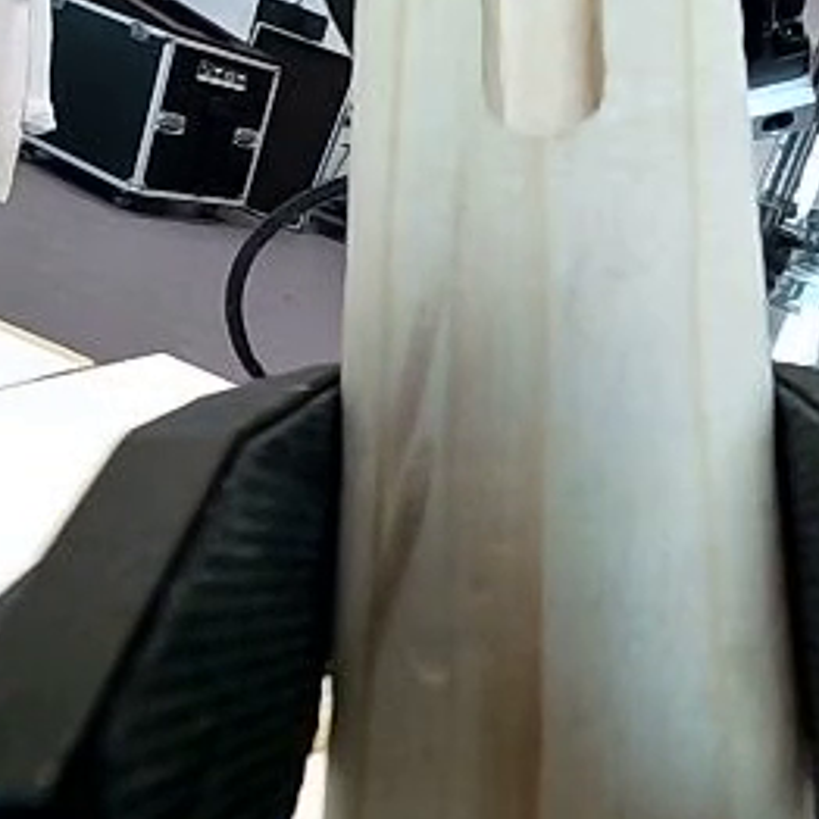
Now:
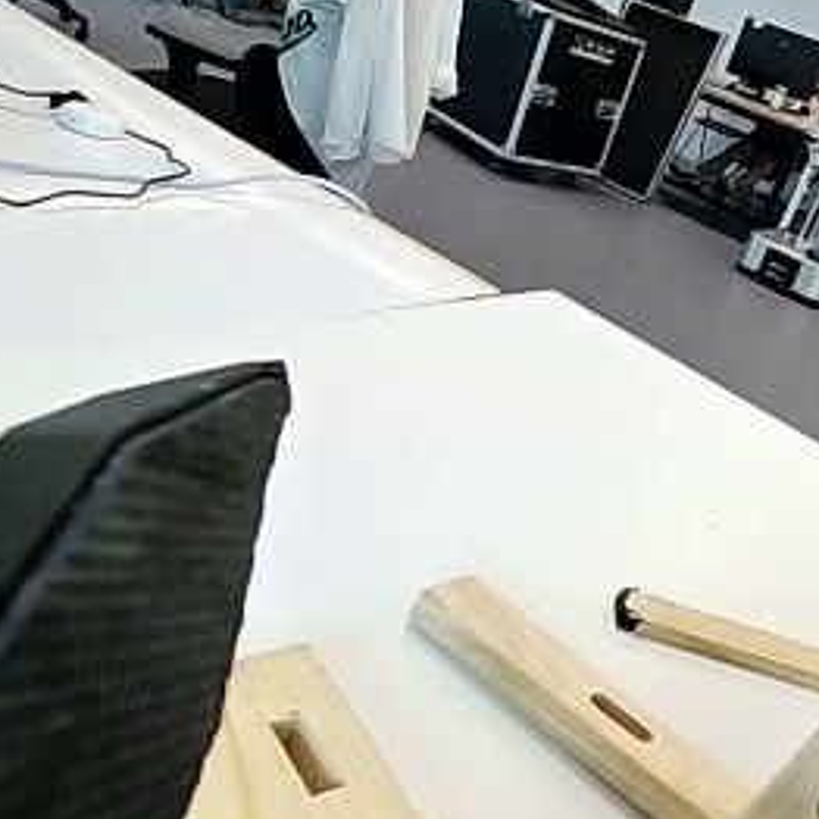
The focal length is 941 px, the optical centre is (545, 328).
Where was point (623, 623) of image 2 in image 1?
hidden
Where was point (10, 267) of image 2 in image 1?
out of view
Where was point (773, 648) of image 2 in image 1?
hidden
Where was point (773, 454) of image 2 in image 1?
hidden
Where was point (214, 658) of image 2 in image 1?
on the gripper
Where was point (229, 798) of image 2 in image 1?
out of view
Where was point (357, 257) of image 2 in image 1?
out of view
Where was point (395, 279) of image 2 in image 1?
out of view
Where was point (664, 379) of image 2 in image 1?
hidden
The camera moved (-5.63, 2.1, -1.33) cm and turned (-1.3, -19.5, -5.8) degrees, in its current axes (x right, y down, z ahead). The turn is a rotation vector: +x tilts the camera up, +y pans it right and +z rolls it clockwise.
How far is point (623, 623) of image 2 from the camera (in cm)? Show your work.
Same point in image 1: hidden, so can't triangulate
Depth by eye ≈ 50.6 cm
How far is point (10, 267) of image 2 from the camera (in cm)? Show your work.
Same point in image 1: out of view, so can't triangulate
Depth by eye ≈ 65.8 cm
